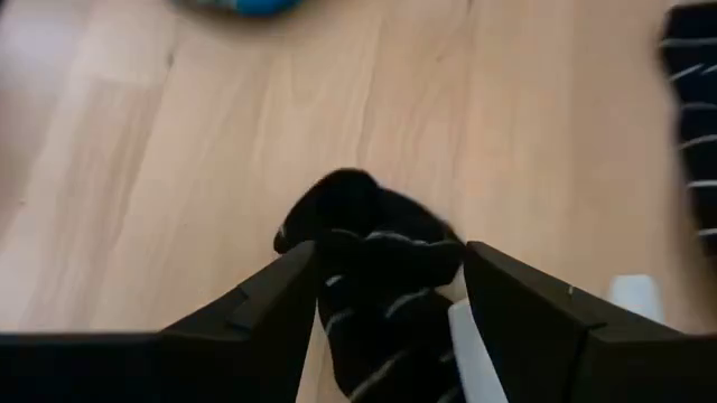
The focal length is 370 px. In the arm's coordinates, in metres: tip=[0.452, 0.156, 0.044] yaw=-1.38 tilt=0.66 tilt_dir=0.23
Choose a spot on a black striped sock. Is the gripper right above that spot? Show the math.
Black striped sock: at (375, 269)
Going straight down, the gripper lands at: (390, 275)
Gap right in the image ≈ -0.006 m
Gap up in the image ≈ 0.002 m
Image right, in the arm's axes = (cos(yaw), sin(yaw)) = (cos(-1.38), sin(-1.38)) = (0.190, -0.982)
Image up, in the arm's axes = (-sin(yaw), cos(yaw)) = (0.982, 0.190)
Move = gap right * image right + gap up * image up = -0.006 * (0.190, -0.982) + 0.002 * (0.982, 0.190) = (0.001, 0.006) m
Goal = tip + move = (0.452, 0.156) + (0.001, 0.006) = (0.453, 0.162) m
Length of the move = sqrt(0.001^2 + 0.006^2) = 0.006 m
Lined up (within 0.02 m)? 0.006 < 0.02, so yes
